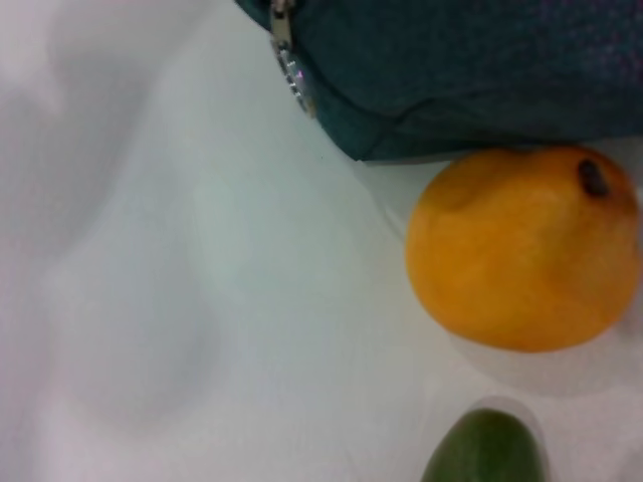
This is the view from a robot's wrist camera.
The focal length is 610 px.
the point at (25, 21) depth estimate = 0.317 metres
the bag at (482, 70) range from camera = 0.129 metres
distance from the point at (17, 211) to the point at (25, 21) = 0.105 metres
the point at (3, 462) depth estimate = 0.256 metres
